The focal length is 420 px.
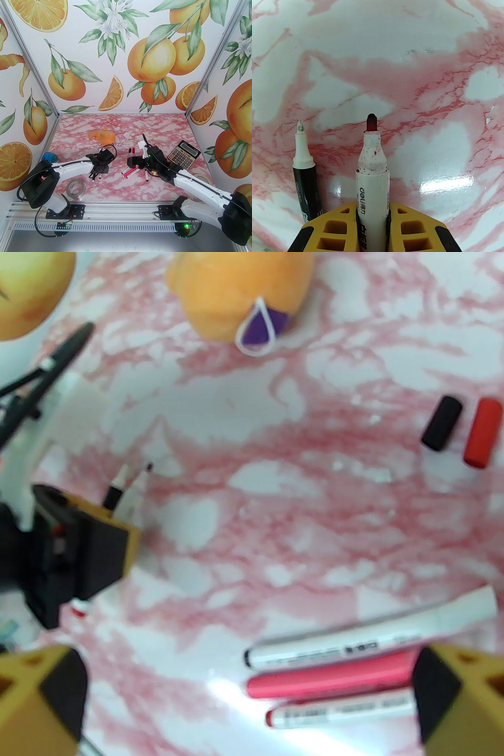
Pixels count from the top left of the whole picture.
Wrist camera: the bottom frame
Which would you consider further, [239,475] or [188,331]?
[188,331]

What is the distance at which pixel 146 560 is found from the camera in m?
0.307

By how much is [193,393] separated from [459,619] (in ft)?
0.851

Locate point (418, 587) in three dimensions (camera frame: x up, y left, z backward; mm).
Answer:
(-46, -89, -205)

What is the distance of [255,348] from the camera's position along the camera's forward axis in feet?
0.836

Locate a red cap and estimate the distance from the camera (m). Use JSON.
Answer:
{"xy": [482, 433], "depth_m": 0.193}

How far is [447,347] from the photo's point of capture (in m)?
0.228

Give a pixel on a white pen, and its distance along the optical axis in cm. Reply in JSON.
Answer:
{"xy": [368, 641], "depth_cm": 19.9}

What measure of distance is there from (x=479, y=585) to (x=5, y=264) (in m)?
0.770

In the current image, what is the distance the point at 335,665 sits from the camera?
0.211 m

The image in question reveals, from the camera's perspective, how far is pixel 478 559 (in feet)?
0.629

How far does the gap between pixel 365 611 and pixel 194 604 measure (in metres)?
0.117

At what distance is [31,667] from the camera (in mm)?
76

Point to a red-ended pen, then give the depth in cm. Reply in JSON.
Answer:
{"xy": [342, 711], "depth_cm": 19.2}

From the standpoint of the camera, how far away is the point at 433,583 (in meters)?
0.201

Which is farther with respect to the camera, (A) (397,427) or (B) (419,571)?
(A) (397,427)

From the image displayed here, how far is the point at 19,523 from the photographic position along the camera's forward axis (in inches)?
8.11

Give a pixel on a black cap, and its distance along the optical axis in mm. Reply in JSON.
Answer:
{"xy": [442, 422], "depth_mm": 208}

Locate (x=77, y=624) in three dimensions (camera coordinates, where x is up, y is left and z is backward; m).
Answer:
(-0.109, 0.153, -0.330)

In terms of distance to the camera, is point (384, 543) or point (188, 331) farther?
point (188, 331)

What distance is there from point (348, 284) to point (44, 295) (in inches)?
22.88

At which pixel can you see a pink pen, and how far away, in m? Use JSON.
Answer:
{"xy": [330, 677], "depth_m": 0.203}
